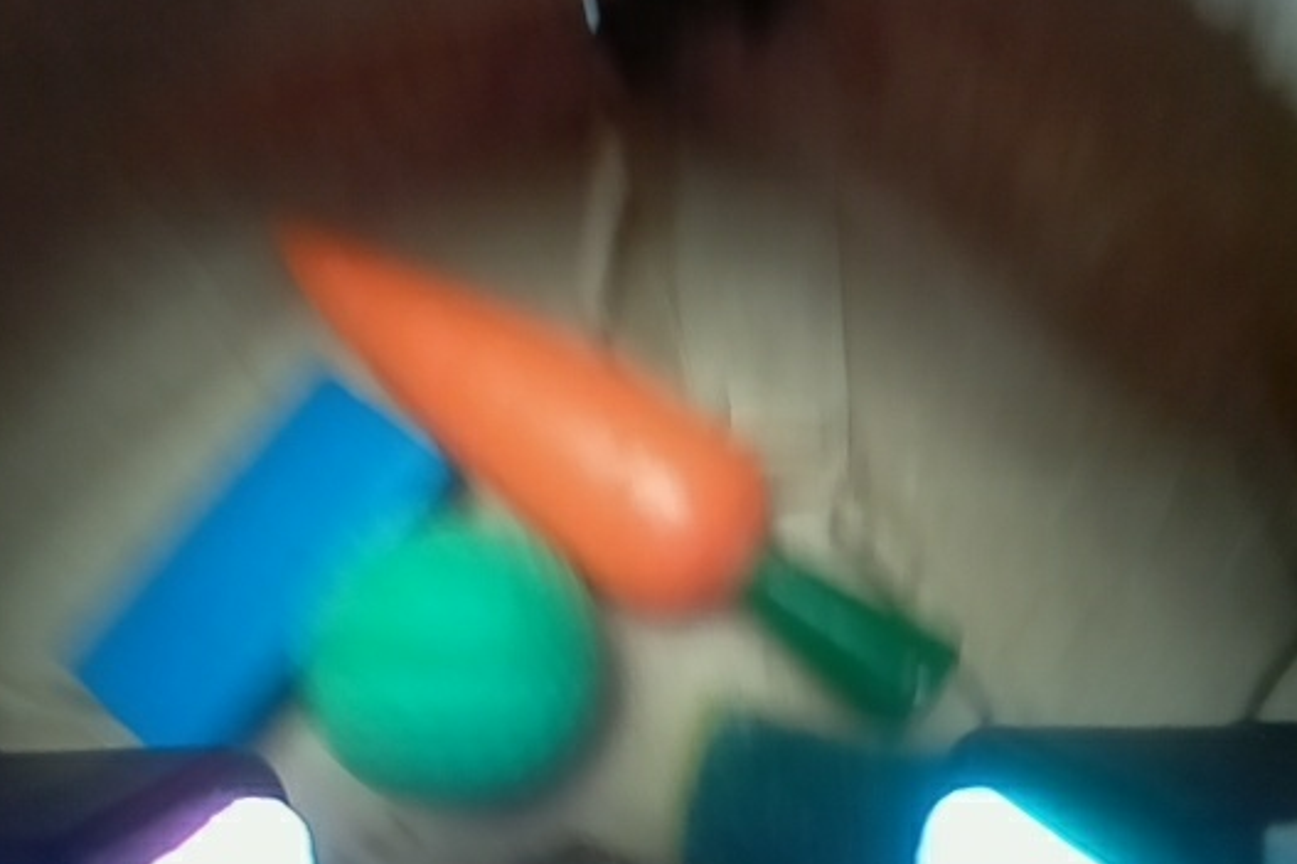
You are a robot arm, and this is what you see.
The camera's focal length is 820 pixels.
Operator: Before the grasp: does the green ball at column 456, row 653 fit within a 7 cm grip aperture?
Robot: Yes.
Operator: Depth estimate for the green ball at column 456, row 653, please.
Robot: Approx. 10.6 cm.
